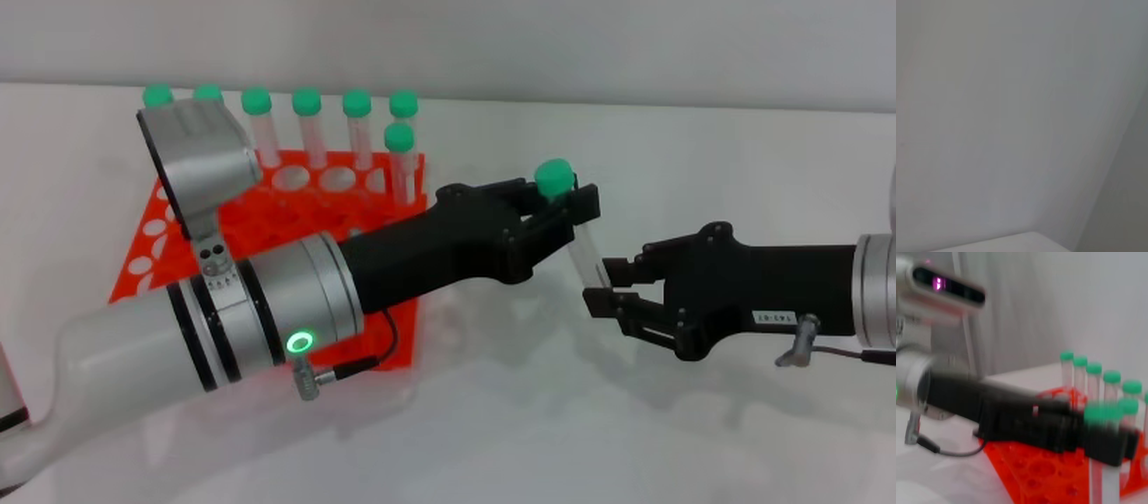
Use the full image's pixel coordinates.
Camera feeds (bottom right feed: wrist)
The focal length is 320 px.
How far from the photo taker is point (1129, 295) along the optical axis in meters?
0.545

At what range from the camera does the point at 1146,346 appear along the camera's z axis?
538 millimetres

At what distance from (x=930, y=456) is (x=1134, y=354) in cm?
38.0

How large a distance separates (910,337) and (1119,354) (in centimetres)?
42.8

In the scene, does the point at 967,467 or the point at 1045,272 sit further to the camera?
the point at 1045,272

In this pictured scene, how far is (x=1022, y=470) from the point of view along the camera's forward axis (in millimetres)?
335

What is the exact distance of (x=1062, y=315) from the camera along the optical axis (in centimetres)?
74.6

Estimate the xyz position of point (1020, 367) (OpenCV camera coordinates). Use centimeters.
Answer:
(-0.4, -3.5, 104.3)

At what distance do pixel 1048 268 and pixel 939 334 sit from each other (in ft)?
2.761

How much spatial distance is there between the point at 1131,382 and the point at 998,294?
795 mm

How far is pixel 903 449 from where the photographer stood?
1.567 ft

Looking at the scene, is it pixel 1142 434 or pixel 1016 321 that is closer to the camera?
pixel 1142 434

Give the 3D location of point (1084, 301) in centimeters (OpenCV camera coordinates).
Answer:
(12.9, -15.8, 66.1)

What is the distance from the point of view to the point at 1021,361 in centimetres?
102.8

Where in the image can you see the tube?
(1104, 483)

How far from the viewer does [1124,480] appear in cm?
35.8

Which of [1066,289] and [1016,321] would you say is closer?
[1066,289]

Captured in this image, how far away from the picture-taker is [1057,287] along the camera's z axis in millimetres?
739
